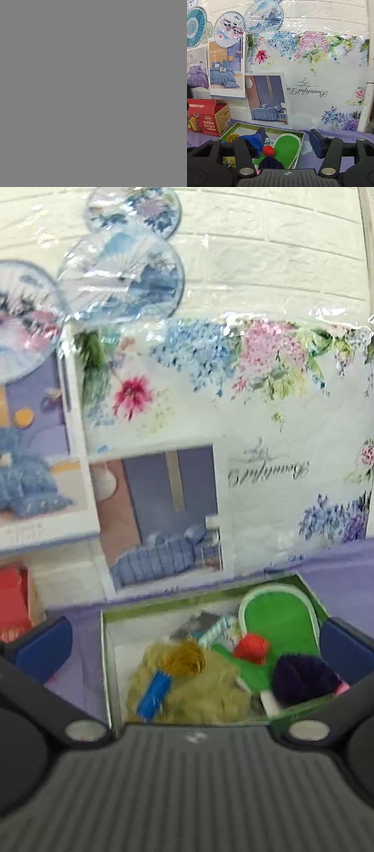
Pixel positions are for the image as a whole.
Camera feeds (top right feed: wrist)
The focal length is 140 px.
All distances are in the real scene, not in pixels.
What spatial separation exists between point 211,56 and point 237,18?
21.2 centimetres

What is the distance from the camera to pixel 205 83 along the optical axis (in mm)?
632

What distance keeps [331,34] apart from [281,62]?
0.711 ft

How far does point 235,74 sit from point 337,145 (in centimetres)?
54.7

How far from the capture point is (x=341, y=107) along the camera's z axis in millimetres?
502

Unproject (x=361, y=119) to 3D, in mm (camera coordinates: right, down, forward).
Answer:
(336, 107, 501)

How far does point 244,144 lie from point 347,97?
19.29 inches

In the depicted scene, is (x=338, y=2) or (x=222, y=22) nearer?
(x=338, y=2)

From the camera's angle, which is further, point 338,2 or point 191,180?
point 338,2

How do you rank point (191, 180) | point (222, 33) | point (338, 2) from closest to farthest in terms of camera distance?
point (191, 180)
point (338, 2)
point (222, 33)

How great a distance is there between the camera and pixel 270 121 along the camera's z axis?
1.984ft

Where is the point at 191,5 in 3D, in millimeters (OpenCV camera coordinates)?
(-494, -479, 530)

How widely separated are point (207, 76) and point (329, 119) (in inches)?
23.28

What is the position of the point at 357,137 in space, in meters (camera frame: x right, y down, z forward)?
(0.302, 0.174, 0.473)

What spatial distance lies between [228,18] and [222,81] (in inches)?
11.18

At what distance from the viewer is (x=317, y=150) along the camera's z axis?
0.097m

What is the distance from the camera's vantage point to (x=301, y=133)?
46.5 centimetres

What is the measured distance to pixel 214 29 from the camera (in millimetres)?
542

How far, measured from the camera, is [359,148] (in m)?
0.069

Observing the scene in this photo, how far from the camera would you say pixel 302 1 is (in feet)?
1.454

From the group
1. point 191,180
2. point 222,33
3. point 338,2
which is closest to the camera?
point 191,180

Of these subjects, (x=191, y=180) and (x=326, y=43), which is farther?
(x=326, y=43)

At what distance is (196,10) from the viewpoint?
0.532 meters
